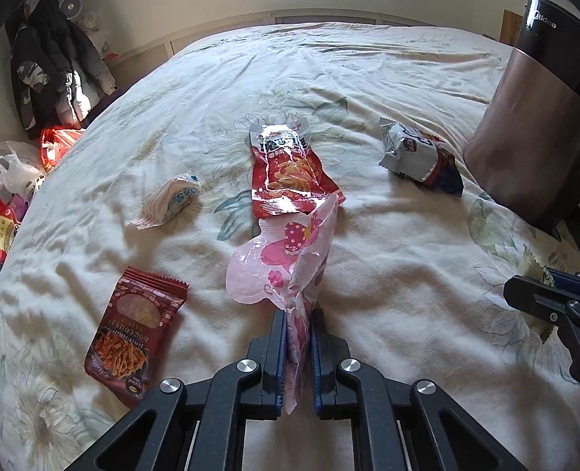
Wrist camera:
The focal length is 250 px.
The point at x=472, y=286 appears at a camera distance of 0.126 metres.
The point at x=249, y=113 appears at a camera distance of 0.274 metres.
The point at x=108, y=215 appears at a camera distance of 0.194 metres.
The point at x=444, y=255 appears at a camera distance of 0.142 metres.
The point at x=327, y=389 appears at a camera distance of 0.068 metres.
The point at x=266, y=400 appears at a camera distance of 0.064 metres.
